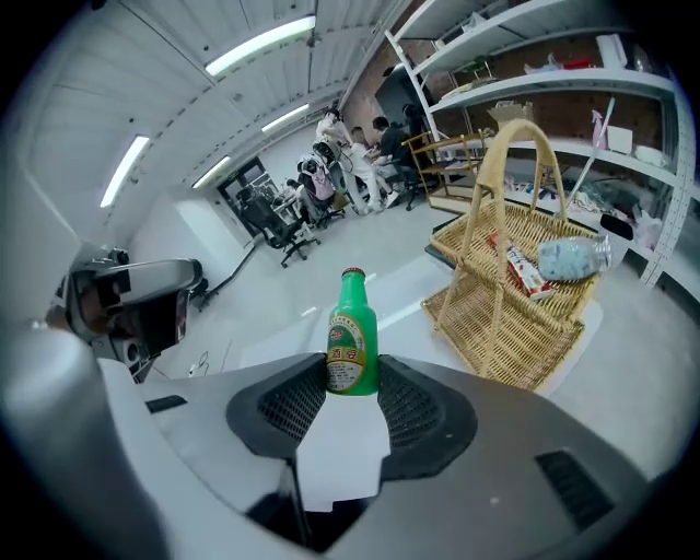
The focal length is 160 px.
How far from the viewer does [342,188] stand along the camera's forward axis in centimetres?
223.1

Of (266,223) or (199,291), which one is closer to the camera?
(266,223)

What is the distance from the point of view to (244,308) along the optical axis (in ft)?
6.40

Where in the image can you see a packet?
[523,267]

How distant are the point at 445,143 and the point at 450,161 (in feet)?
1.05

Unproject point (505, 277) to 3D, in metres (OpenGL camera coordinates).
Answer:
(0.138, -0.004, -0.118)

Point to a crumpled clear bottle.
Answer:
(568, 260)

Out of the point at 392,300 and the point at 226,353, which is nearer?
the point at 392,300

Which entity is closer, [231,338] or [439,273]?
[439,273]

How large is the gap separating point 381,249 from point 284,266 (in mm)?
1493

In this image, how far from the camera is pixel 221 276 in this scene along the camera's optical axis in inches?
138.56

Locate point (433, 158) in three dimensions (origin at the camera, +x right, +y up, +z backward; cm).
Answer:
(105.9, 150.1, -177.0)

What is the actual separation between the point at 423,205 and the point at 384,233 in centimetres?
68.0

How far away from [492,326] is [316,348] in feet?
1.39

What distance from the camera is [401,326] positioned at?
0.38 meters

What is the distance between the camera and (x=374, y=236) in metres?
1.79

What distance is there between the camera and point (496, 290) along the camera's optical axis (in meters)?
0.13

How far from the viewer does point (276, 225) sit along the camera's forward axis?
6.444 feet

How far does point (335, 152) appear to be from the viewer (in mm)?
1810
